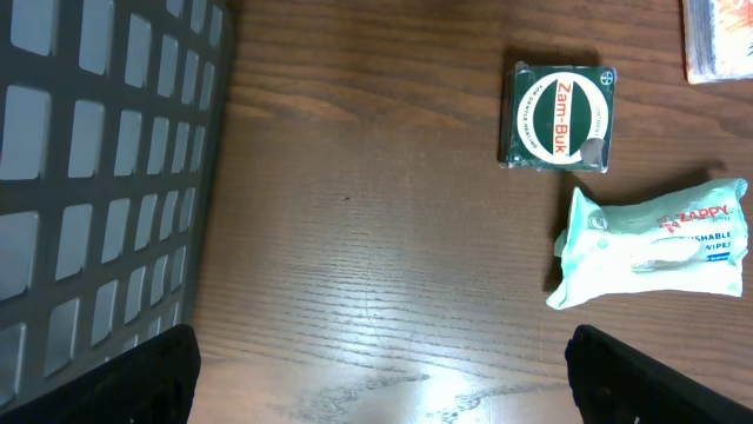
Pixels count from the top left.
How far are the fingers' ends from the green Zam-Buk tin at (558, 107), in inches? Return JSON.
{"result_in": 8}
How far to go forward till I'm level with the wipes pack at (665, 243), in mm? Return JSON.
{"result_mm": 123}
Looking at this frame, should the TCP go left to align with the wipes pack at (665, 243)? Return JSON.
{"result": false}
